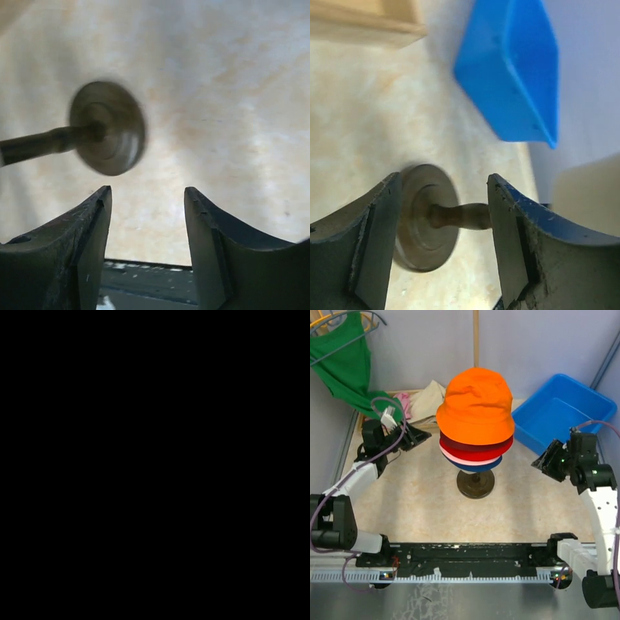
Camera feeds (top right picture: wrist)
TCP lateral offset to the wooden tray at pixel [324, 16]: Left by 119 millimetres
the wooden tray at pixel [324, 16] approach-axis distance ahead of gripper: 180 millimetres
